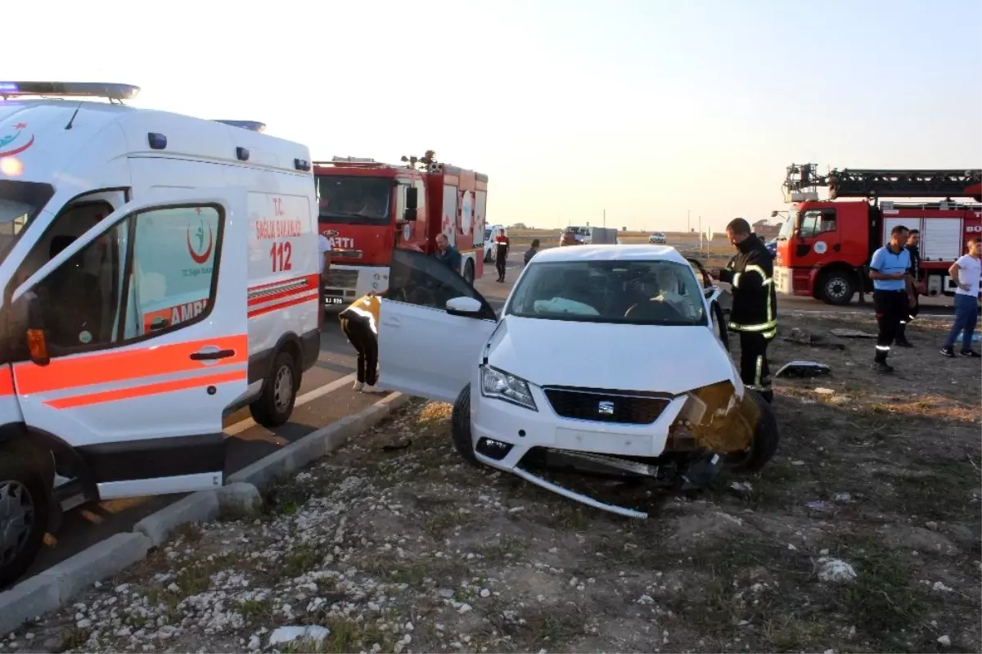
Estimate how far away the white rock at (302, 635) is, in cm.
341.6
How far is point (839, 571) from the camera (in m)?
4.094
